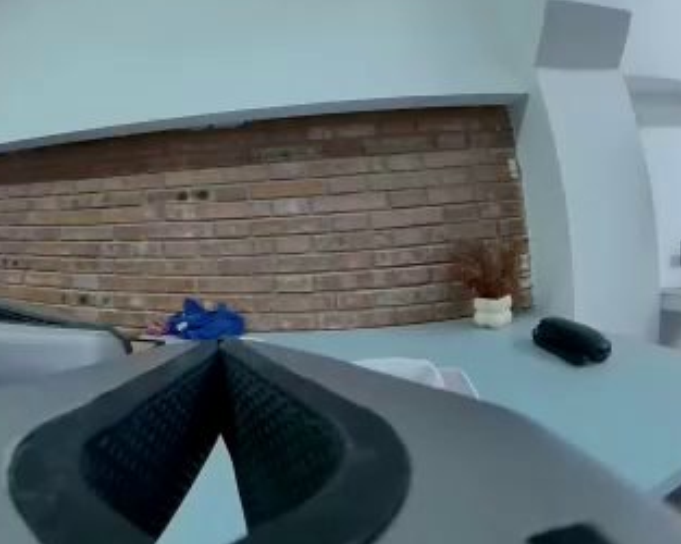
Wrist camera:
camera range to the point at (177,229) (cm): 95.6
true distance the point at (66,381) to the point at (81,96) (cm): 117.1
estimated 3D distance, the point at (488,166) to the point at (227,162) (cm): 85.8
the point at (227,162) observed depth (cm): 95.9
